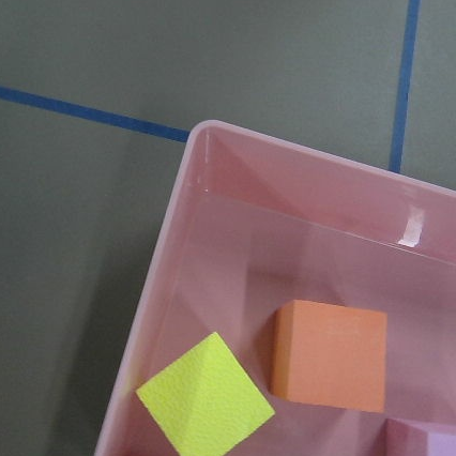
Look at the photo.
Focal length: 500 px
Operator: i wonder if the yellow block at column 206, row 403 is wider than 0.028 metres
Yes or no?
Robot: yes
